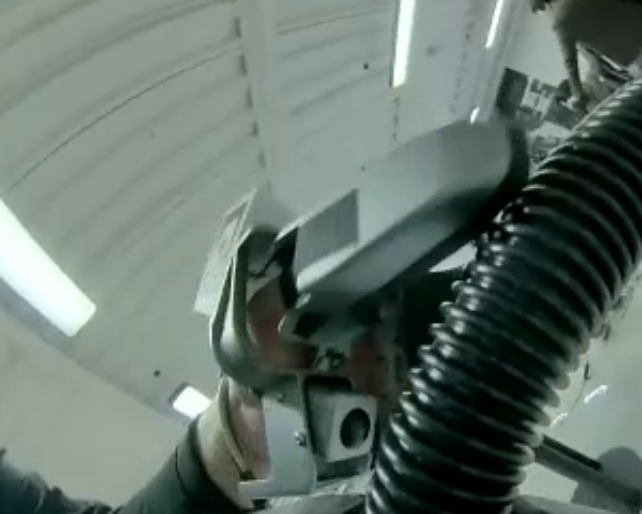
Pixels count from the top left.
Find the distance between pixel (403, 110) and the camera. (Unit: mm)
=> 4107 millimetres.
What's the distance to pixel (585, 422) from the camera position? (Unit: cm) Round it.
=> 136 centimetres.
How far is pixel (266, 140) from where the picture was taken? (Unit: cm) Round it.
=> 258 centimetres.
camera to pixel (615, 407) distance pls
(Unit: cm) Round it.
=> 112 centimetres.
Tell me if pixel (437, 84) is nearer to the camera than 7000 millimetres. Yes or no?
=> Yes.
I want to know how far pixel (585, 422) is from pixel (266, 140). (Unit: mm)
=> 3006 millimetres.
